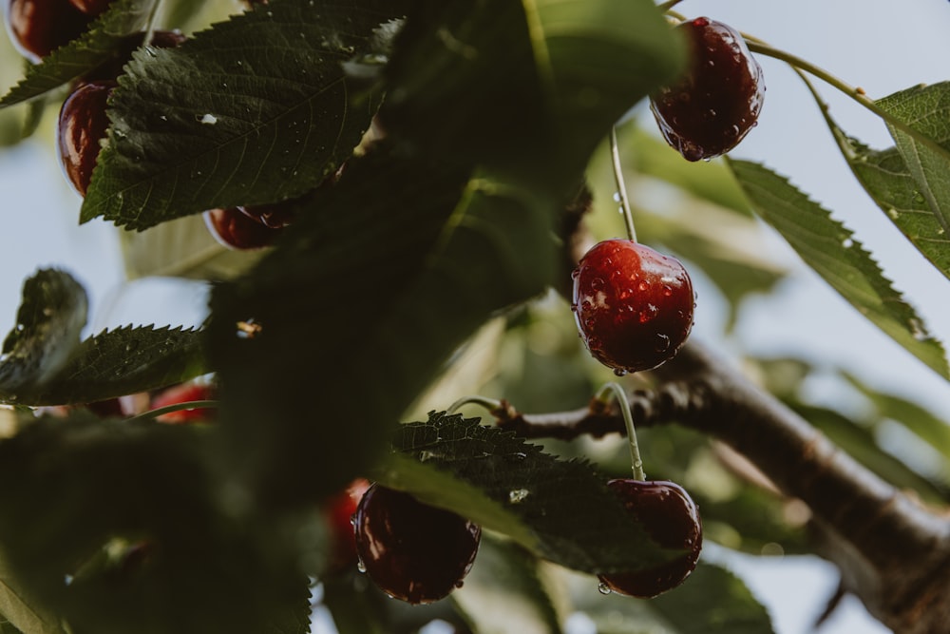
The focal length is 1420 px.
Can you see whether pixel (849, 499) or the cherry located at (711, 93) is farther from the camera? Pixel (849, 499)
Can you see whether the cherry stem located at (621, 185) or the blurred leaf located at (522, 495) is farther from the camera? The cherry stem
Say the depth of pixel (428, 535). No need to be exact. 0.25 m
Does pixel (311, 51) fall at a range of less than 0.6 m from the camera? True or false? True
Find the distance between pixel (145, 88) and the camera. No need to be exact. 0.25 m
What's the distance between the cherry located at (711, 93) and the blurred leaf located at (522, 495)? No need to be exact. 0.08 m
